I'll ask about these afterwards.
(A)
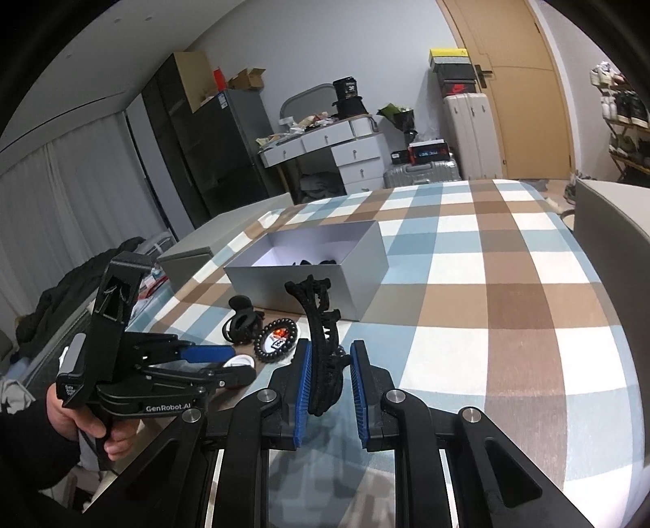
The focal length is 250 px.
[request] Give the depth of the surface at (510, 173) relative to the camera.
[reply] 159.6 centimeters
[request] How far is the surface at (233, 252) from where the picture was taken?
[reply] 56.9 centimeters
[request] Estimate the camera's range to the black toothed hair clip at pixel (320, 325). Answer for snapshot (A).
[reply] 13.3 centimeters
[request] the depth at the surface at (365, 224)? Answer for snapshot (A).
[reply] 28.0 centimeters
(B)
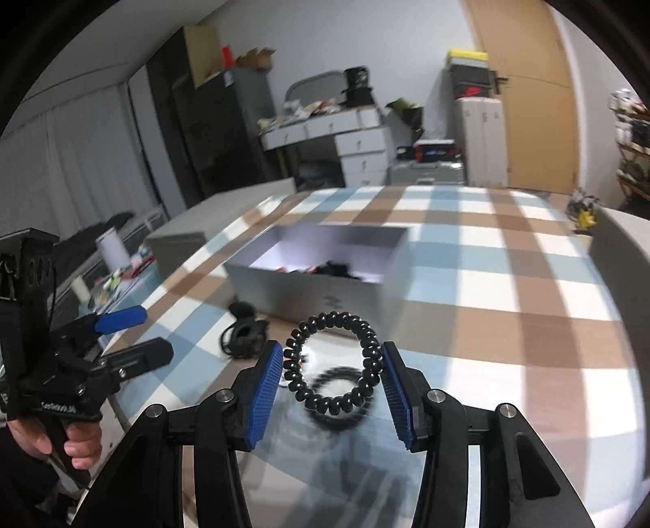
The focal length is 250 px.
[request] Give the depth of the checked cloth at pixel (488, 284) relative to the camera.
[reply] 23.0 centimeters
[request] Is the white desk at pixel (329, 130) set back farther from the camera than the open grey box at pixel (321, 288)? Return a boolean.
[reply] true
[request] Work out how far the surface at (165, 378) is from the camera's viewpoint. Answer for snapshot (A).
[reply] 14.7 centimeters
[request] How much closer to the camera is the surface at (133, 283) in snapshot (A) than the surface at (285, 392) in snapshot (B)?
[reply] 6.9 centimeters
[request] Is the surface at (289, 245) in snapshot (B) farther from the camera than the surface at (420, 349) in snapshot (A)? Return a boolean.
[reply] true
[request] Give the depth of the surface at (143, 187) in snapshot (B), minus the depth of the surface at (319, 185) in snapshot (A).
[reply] 40.7 centimeters
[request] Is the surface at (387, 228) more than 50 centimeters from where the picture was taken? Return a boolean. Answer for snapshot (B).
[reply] false
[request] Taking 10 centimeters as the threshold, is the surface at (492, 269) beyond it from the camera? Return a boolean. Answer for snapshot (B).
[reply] true
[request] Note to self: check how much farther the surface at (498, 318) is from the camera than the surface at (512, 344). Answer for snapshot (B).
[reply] 2.7 centimeters
